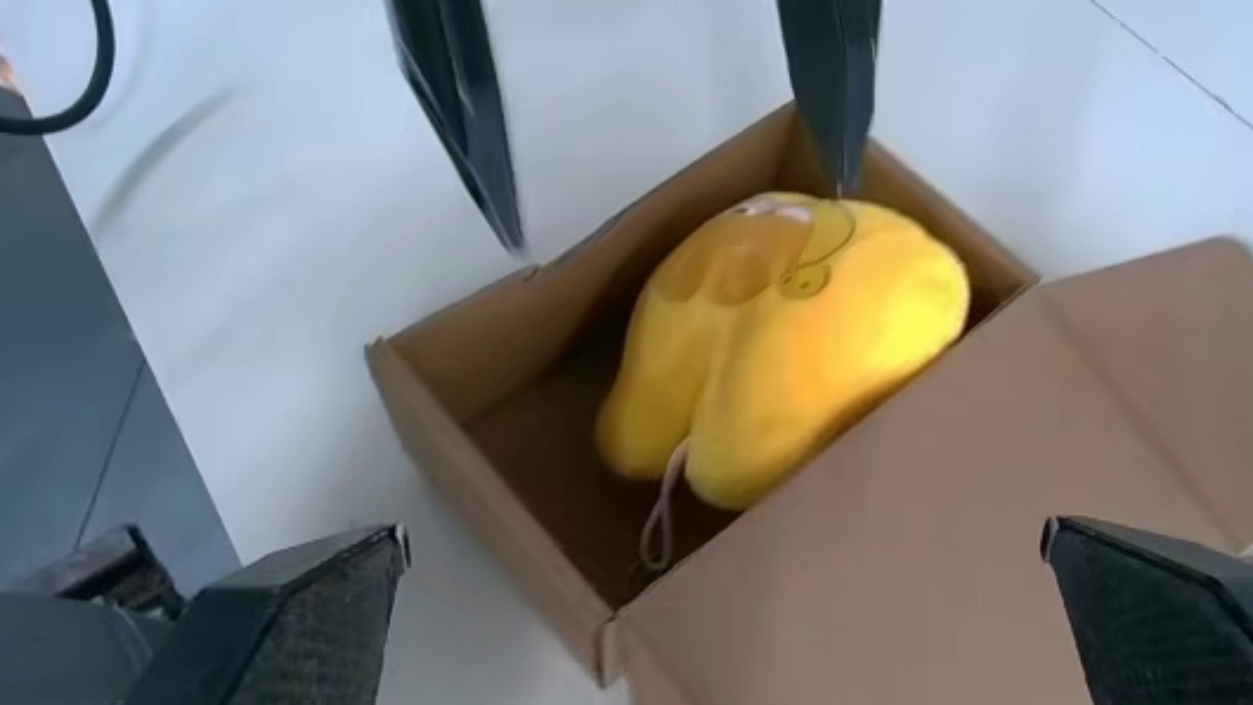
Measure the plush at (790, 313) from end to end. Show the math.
Physical size ≈ 10.0 cm
Endpoints: (606, 463), (906, 220)
Size in the image = √((906 - 606)² + (463 - 220)²) = 386 px
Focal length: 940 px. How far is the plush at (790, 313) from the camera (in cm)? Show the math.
Distance from the camera = focal length × physical size / size in the image = 940 × 10.0 / 386 = 24.4 cm
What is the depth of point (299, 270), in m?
0.302
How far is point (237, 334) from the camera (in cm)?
28.9
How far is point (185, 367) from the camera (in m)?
0.283
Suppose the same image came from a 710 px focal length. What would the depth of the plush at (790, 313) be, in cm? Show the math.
Distance from the camera = focal length × physical size / size in the image = 710 × 10.0 / 386 = 18.4 cm
